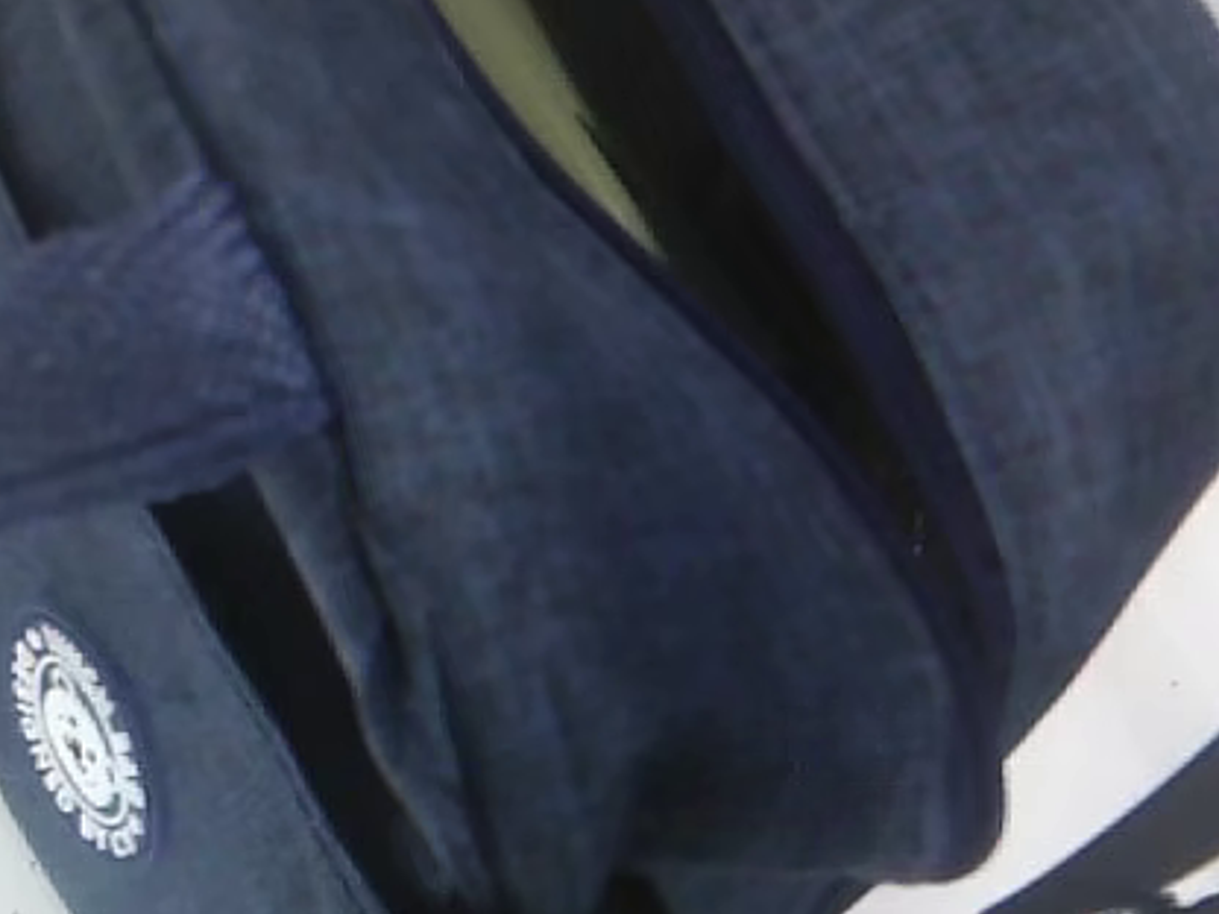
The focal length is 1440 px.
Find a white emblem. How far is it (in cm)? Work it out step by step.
Pixel: (80, 745)
Edge pixels: (27, 628), (131, 857)
Size in pixels = √((131 - 27)² + (857 - 628)²) = 252 px
Actual size ≈ 2.8 cm
Depth = focal length × actual size / size in pixels = 1440 × 2.8 / 252 = 16.0 cm
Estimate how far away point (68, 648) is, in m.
0.145
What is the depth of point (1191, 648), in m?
0.330
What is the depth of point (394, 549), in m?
0.088
